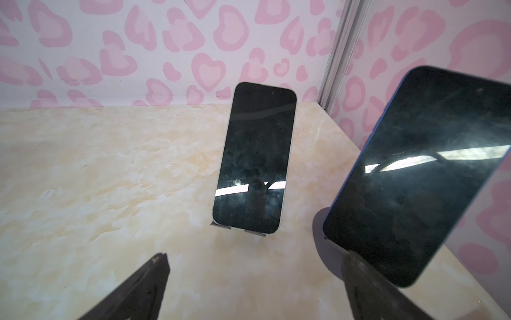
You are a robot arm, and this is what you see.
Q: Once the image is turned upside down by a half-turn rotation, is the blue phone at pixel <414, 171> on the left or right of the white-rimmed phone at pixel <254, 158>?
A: Left
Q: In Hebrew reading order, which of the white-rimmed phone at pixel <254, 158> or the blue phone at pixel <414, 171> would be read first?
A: The blue phone
